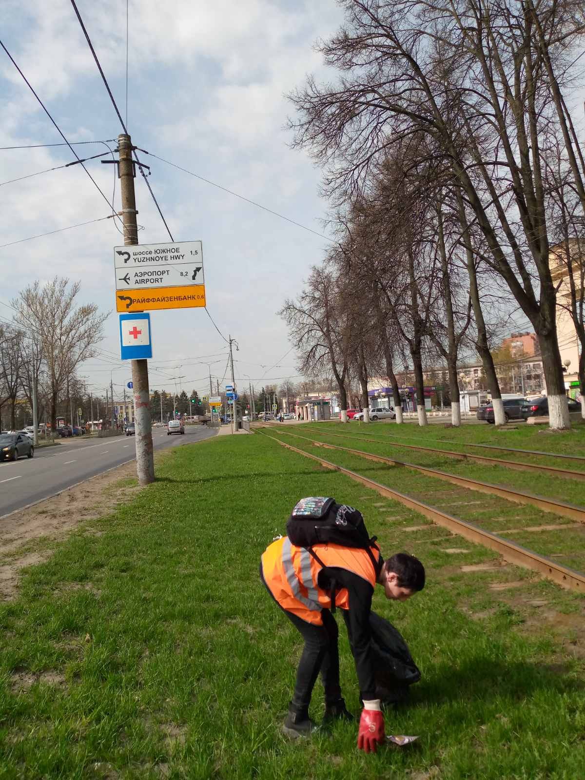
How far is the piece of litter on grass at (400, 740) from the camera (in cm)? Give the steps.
Edge pixels: (385, 739), (418, 739)
True span ≈ 14.7 cm
Span in the image = 418 − 385 = 33 px
Focal length ≈ 600 px
Distance = focal length × true span ÷ span in the image = 600 × 14.7 ÷ 33 = 267.3 cm
